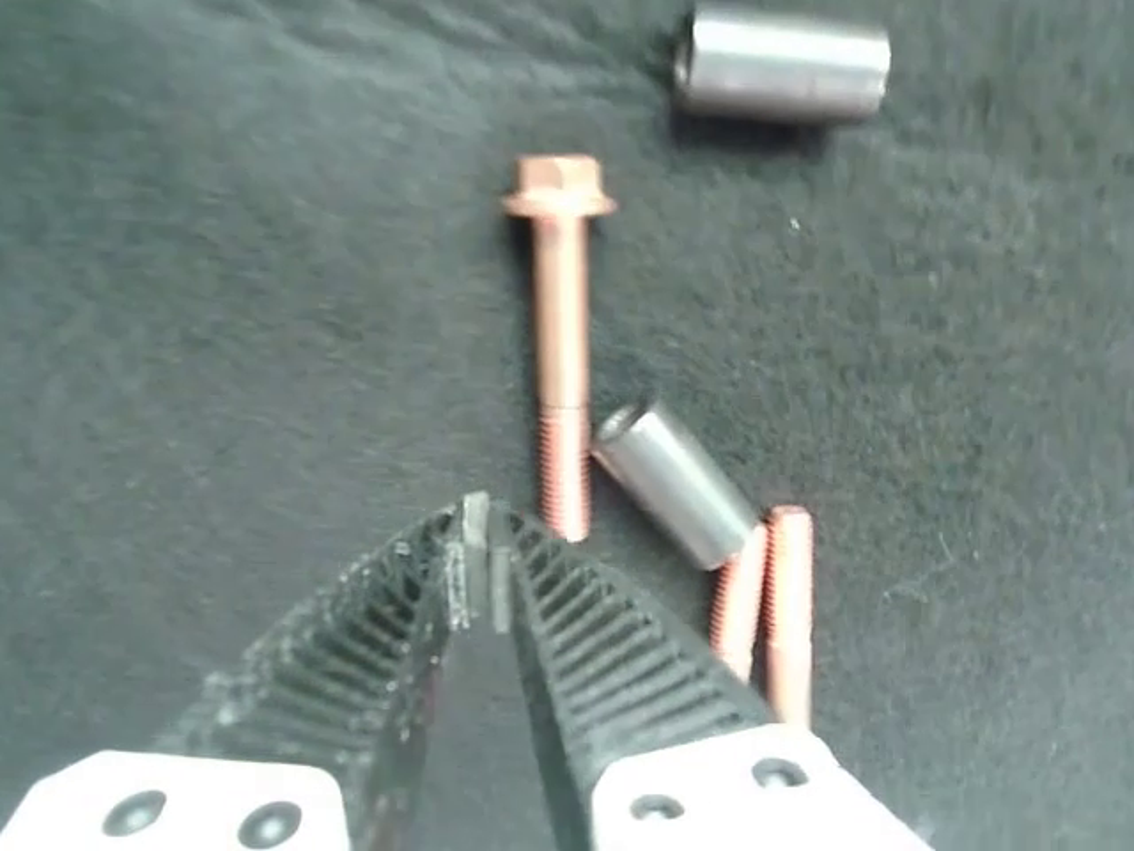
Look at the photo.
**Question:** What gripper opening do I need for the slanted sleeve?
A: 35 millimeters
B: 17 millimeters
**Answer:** B

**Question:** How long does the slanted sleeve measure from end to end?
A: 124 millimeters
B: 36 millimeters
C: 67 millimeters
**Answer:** B

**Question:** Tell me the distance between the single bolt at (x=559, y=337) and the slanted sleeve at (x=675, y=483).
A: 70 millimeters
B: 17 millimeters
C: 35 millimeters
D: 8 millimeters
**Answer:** C

